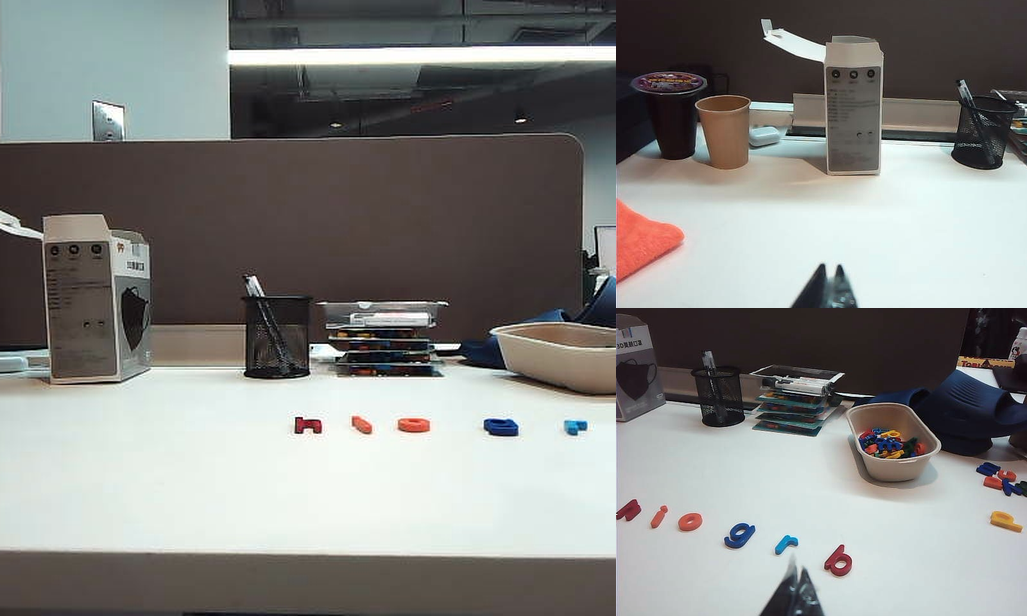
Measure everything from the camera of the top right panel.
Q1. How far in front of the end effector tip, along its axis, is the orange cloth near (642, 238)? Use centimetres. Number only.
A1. 18.3

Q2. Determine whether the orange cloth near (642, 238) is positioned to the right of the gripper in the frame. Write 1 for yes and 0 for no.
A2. 0

